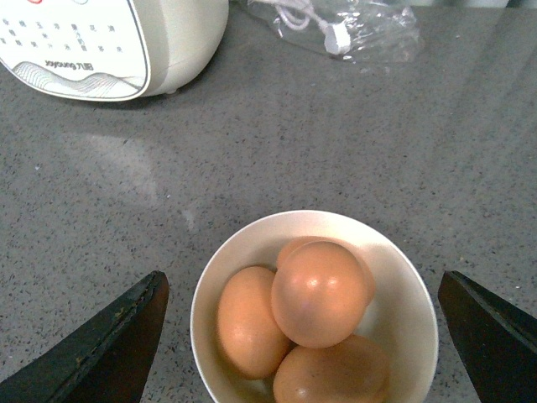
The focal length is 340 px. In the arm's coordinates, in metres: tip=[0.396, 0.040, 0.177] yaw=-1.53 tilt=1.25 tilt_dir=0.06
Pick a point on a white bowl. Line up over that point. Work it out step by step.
White bowl: at (415, 314)
Going straight down, the gripper lands at: (293, 345)
Error right in the image ~ 0.061 m
Error up in the image ~ 0.020 m
Image right, in the arm's axes = (cos(yaw), sin(yaw)) = (cos(-1.53), sin(-1.53)) = (0.041, -0.999)
Image up, in the arm's axes = (-sin(yaw), cos(yaw)) = (0.999, 0.041)
Move = error right * image right + error up * image up = 0.061 * (0.041, -0.999) + 0.020 * (0.999, 0.041) = (0.022, -0.060) m
Target = tip + move = (0.396, 0.040) + (0.022, -0.060) = (0.418, -0.020) m
Distance to move = sqrt(0.022**2 + (-0.060)**2) = 0.064 m
Lined up before the move (within 0.02 m)? 0.064 >= 0.02, so no
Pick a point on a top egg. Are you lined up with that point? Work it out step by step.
Top egg: at (321, 294)
Going straight down, the gripper lands at: (293, 345)
Error right in the image ~ 0.011 m
Error up in the image ~ 0.012 m
Image right, in the arm's axes = (cos(yaw), sin(yaw)) = (cos(-1.53), sin(-1.53)) = (0.041, -0.999)
Image up, in the arm's axes = (-sin(yaw), cos(yaw)) = (0.999, 0.041)
Move = error right * image right + error up * image up = 0.011 * (0.041, -0.999) + 0.012 * (0.999, 0.041) = (0.012, -0.010) m
Target = tip + move = (0.396, 0.040) + (0.012, -0.010) = (0.408, 0.030) m
Distance to move = sqrt(0.012**2 + (-0.010)**2) = 0.016 m
Lined up (within 0.02 m)? 0.016 < 0.02, so yes
